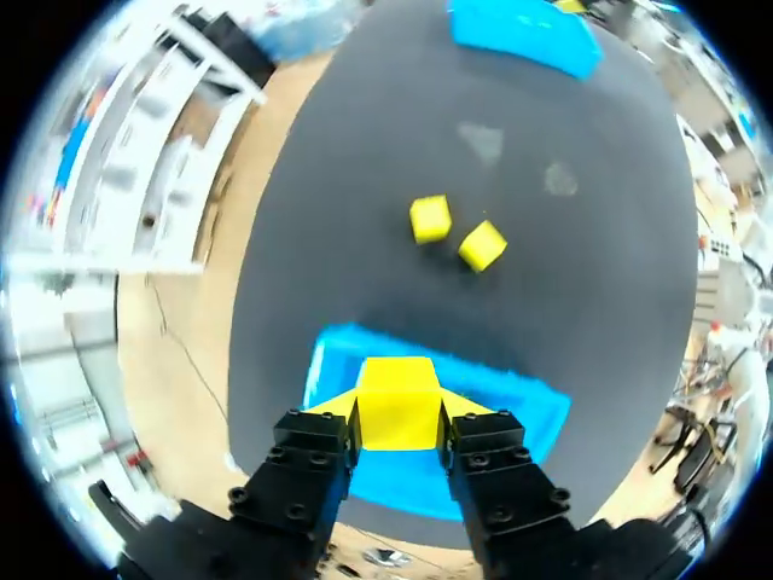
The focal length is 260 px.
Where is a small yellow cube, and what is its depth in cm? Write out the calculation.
Position in the image: (484, 244)
Endpoints: (469, 234), (494, 259)
Apparent span = √((494 − 469)² + (259 − 234)²) = 35 px
True span ≈ 3.2 cm
Distance = focal length × true span / apparent span = 260 × 3.2 / 35 = 23.8 cm
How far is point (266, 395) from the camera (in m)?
0.284
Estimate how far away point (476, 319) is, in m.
0.248
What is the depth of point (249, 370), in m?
0.286
